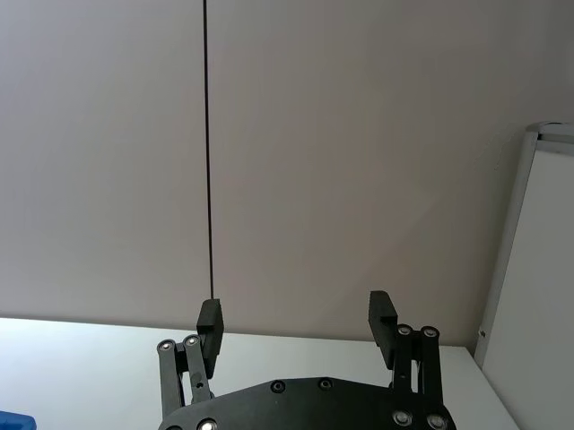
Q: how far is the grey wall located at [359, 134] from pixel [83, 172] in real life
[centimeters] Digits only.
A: 41.4
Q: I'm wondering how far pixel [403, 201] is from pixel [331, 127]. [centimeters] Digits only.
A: 15.0
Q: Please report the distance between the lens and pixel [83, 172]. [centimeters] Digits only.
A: 53.3
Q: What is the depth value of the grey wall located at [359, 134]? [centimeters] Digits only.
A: 49.1
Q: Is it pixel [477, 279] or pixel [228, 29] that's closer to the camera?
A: pixel [228, 29]
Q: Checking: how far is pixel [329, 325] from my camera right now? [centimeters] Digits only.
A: 59.3
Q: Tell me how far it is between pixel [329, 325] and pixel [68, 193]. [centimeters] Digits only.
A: 46.9
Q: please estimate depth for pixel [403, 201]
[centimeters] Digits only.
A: 51.6
